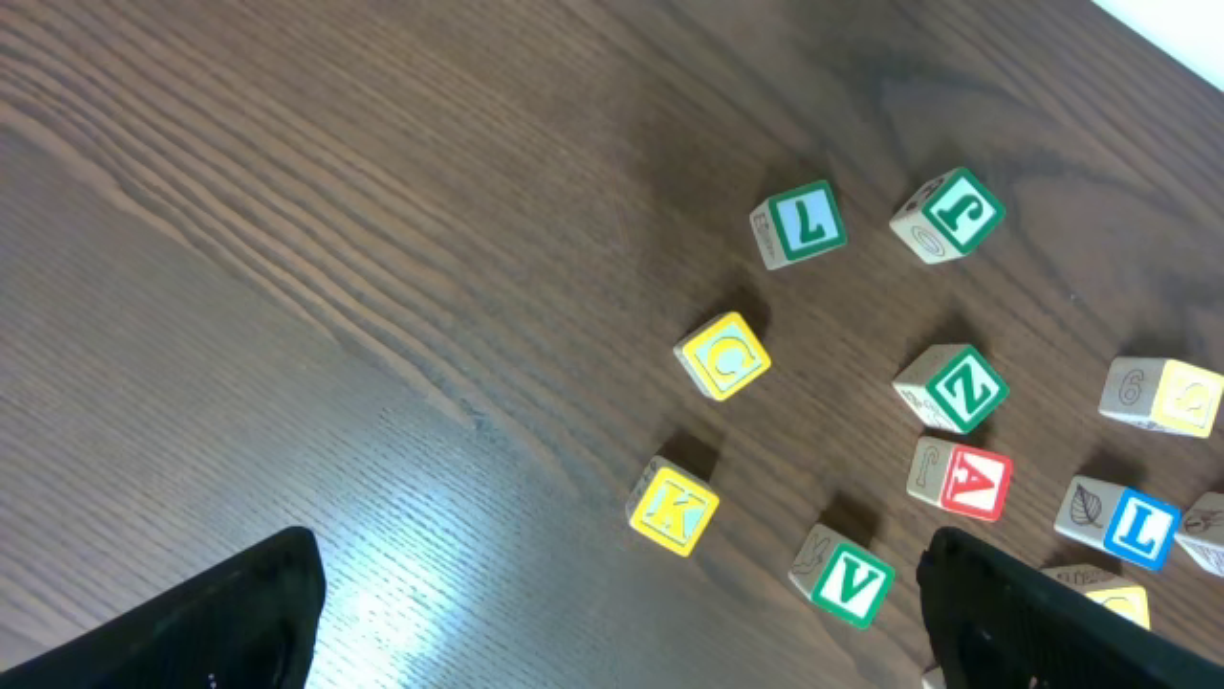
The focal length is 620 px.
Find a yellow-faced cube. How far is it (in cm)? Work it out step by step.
Position in the image: (720, 353)
Edge pixels: (692, 378), (753, 335)
Apparent size = sqrt((753 - 692)^2 + (378 - 335)^2) = 75 px
Real size: about 3.3 cm
Depth = focal length * real size / apparent size = 620 * 3.3 / 75 = 27.3 cm
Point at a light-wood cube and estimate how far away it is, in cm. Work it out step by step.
Position in the image: (1161, 393)
Edge pixels: (1151, 430), (1172, 361)
Apparent size = sqrt((1172 - 1151)^2 + (430 - 361)^2) = 72 px
Real size: about 3.4 cm
Depth = focal length * real size / apparent size = 620 * 3.4 / 72 = 29.3 cm
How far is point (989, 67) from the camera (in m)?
0.316
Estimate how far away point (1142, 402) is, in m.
0.291
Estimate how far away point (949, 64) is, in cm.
31.5
